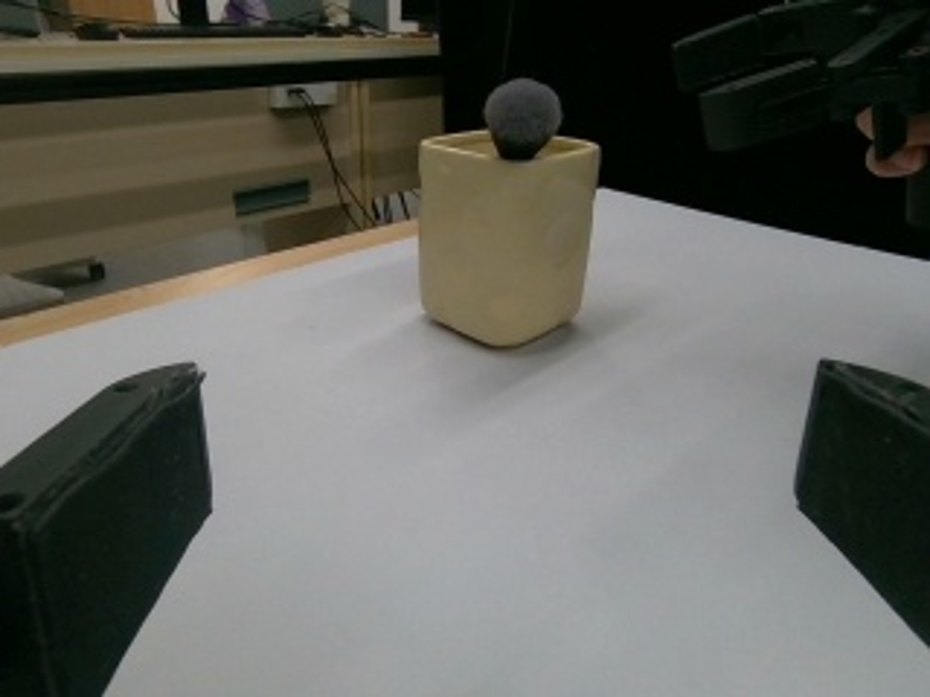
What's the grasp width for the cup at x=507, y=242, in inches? about 4 in
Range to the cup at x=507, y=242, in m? about 0.33 m
